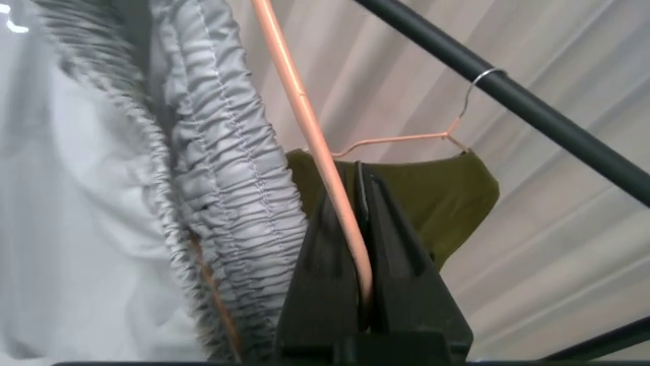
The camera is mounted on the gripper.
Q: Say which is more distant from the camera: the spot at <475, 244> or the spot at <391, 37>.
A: Farther: the spot at <475, 244>
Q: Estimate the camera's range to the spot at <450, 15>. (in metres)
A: The spot at <450, 15> sits about 0.901 metres away.
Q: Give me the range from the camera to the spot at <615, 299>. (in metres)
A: It's roughly 1.043 metres from the lens.
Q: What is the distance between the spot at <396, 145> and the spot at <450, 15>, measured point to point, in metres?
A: 0.422 metres or so.
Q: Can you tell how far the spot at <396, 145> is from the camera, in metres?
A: Its depth is about 1.140 metres.
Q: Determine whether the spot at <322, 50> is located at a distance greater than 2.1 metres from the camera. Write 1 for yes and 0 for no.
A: 0
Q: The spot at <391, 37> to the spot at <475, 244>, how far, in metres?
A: ~0.766 metres
